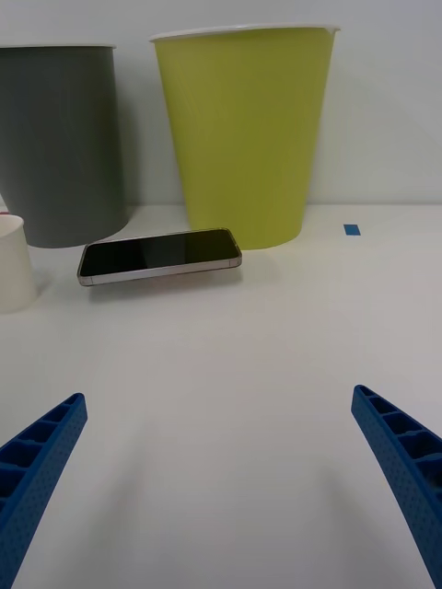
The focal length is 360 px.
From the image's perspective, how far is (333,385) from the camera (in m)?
0.263

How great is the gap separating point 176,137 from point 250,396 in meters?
0.312

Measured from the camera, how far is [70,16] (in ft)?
1.616

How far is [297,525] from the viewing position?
7.25 inches

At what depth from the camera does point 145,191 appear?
61.7 cm

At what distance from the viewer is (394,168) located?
54.2 centimetres

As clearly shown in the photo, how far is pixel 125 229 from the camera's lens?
53.5 cm

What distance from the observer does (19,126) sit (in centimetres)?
39.5

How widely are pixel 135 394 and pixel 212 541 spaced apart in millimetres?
114

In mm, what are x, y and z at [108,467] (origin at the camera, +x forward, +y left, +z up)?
(216, 67, -104)

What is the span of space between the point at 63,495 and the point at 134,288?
0.223 m

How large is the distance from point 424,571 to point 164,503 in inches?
5.08

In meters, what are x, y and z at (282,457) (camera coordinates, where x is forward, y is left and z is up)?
(0.216, -0.038, -0.098)

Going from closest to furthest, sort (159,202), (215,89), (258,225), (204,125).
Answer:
(215,89)
(204,125)
(258,225)
(159,202)

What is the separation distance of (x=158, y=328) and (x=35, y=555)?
0.185 meters

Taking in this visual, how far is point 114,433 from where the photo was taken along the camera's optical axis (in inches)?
9.30

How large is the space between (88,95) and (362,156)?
15.23 inches

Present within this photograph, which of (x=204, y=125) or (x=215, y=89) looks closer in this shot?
(x=215, y=89)

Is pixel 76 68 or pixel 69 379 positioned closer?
pixel 69 379

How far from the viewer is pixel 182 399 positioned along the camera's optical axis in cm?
25.8

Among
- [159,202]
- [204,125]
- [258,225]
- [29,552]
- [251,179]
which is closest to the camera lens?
[29,552]

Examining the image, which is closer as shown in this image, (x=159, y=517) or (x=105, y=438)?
(x=159, y=517)

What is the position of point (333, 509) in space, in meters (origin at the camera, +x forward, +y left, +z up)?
(0.190, -0.061, -0.114)
